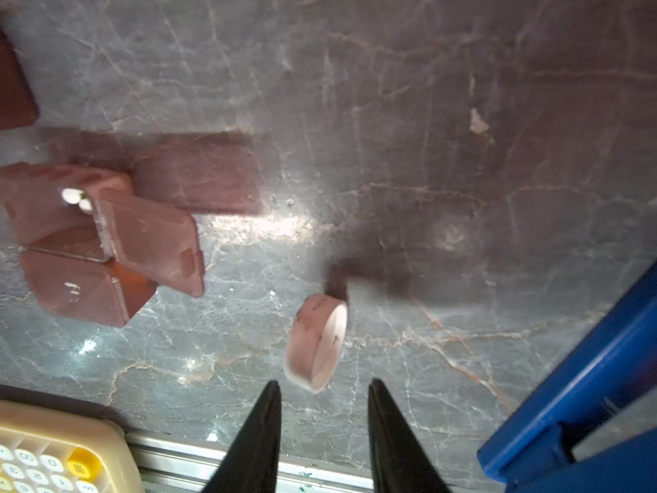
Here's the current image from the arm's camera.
Question: What distance separates the surface at column 407, row 269 from the camera? No need to be exact. Use a full sentence.
Answer: Measured from the camera, the surface at column 407, row 269 is 11 cm away.

Question: need distance the surface at column 402, row 226 to the surface at column 568, row 210
No need to be exact. Use a full sentence.
Answer: Measured point to point, the surface at column 402, row 226 and the surface at column 568, row 210 are 5 cm apart.

Question: Tell me which of the surface at column 55, row 325 and the surface at column 402, row 226 sits nearer to the lens. Use a full sentence.
Answer: In this photo, of the surface at column 55, row 325 and the surface at column 402, row 226, the one closer to the camera is the surface at column 402, row 226.

Question: I want to know how far the white cap near column 317, row 341 is from the surface at column 407, row 269. No need to be exact. Use a full sentence.
Answer: Measured point to point, the white cap near column 317, row 341 and the surface at column 407, row 269 are 4 cm apart.

